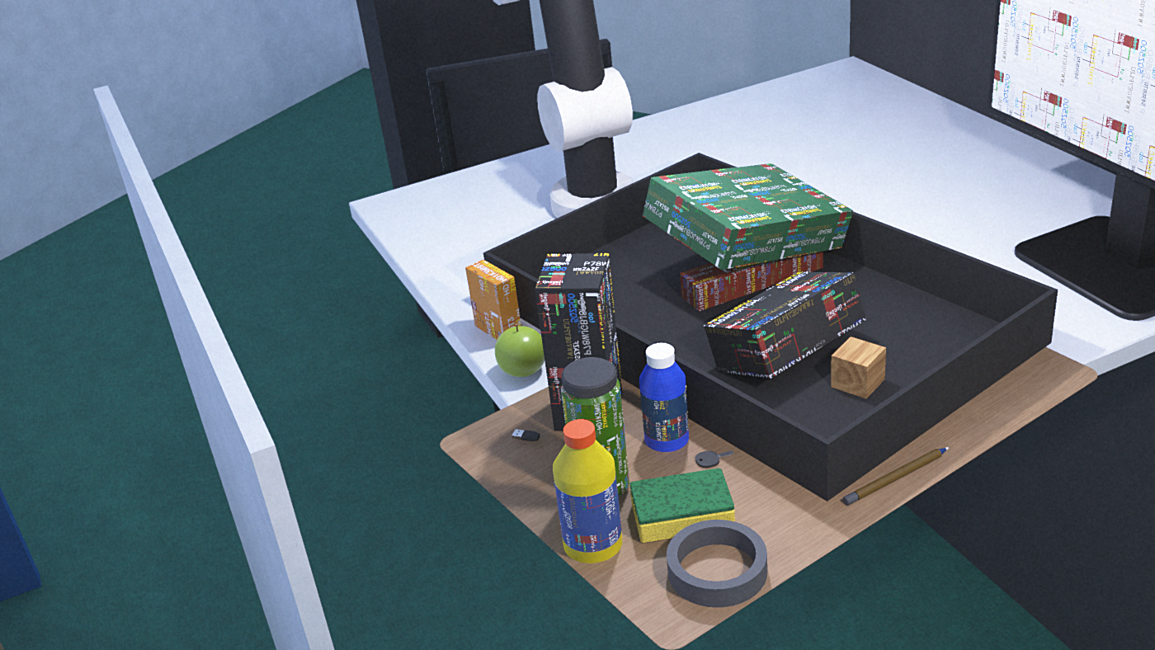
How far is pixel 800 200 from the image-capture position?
5.329 ft

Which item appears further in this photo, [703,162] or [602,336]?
[703,162]

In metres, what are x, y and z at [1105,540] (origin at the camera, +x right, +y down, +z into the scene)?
(0.895, 0.366, 2.098)

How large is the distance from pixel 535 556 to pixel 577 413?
4.735 feet

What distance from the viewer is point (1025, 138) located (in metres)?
1.951

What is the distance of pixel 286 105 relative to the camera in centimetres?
498.4

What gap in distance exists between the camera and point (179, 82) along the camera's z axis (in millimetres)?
4522

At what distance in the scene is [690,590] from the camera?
3.849ft

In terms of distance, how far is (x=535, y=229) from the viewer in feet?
5.562

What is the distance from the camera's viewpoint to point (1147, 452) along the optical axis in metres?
1.941

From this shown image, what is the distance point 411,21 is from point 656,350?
1855mm

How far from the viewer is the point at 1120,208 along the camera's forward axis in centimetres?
157.4

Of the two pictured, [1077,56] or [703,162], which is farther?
[703,162]

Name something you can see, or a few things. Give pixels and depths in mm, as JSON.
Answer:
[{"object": "sponge", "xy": [679, 502], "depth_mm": 1257}]

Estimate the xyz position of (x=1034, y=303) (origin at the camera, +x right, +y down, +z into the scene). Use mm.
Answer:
(524, -25, 1421)

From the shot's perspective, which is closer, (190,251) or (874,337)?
(874,337)

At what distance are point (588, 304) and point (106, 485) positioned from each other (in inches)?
81.37

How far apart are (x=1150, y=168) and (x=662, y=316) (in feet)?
2.031
